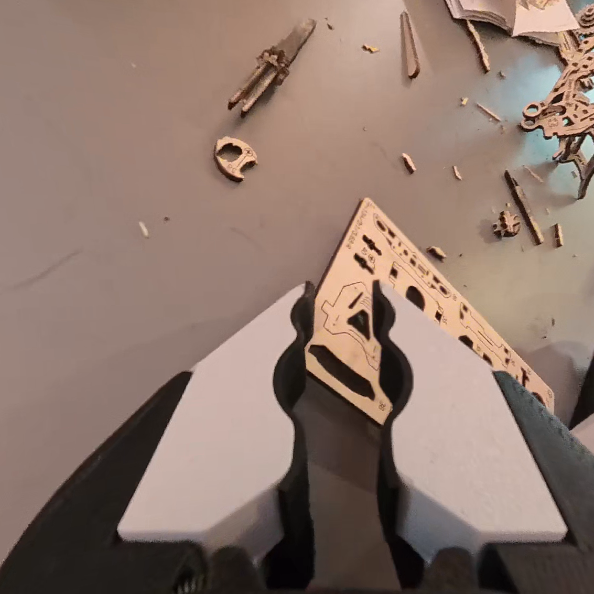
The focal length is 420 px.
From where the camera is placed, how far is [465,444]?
0.233ft

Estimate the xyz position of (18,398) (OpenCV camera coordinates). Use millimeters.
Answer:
(-74, 29, 123)

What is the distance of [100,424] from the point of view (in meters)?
0.129

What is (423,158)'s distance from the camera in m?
0.248

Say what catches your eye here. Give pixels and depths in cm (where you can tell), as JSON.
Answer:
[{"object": "counter", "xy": [33, 101], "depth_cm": 15.4}, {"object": "wooden parts sheet", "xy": [418, 296]}, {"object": "half-built model", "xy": [572, 106], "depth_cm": 30.9}]

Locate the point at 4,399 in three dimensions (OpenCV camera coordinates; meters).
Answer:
(-0.076, 0.029, 0.122)

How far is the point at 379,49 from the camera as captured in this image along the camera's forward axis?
0.856 feet

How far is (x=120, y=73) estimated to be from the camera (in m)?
0.172

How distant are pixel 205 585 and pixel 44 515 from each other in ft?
0.090

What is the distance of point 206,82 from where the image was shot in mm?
190

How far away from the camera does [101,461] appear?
7.6 centimetres

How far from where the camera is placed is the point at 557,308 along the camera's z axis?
0.269 meters
